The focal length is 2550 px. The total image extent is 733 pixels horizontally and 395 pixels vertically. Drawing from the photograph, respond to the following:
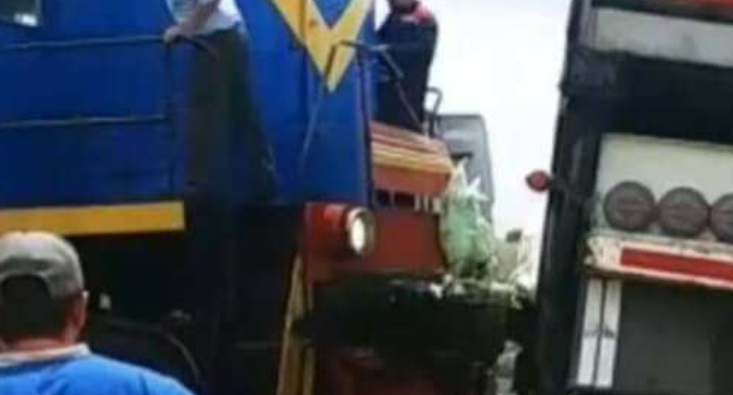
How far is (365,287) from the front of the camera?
11355 millimetres

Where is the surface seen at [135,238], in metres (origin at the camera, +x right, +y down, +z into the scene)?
(-1.04, 0.18, 11.61)

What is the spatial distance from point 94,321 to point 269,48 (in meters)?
1.65

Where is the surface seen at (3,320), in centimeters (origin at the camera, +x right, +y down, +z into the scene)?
(-57, 19, 402)

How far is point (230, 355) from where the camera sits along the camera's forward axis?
11.3 metres

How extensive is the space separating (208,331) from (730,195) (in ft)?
17.8

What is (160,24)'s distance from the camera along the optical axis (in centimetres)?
1169

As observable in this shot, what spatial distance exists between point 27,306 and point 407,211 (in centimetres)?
834

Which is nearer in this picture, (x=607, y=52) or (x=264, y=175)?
(x=607, y=52)

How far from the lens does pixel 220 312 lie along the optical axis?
1143 centimetres

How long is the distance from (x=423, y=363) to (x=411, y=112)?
207cm

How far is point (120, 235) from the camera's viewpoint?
11510mm

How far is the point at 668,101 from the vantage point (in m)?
6.73

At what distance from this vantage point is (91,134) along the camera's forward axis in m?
11.6

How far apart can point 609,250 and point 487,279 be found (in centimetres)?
681

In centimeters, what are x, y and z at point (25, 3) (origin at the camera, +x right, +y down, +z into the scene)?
(-155, -89, 1173)

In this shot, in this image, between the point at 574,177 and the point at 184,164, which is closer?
the point at 574,177

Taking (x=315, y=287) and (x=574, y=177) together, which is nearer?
(x=574, y=177)

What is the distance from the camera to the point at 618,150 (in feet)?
20.7

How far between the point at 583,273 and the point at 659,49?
601 millimetres

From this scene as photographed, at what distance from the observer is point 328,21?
12.2 m
